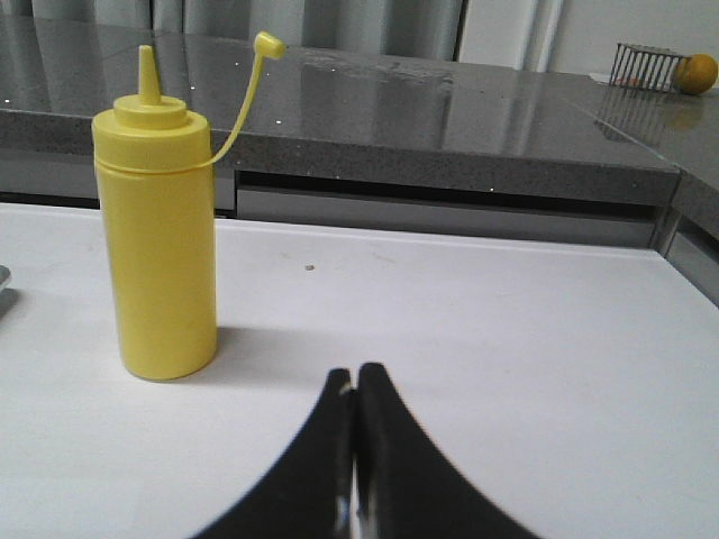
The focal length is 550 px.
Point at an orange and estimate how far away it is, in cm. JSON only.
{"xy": [694, 75], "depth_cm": 98.9}
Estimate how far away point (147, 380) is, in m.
0.361
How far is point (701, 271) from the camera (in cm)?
55.1
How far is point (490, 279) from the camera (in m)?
0.522
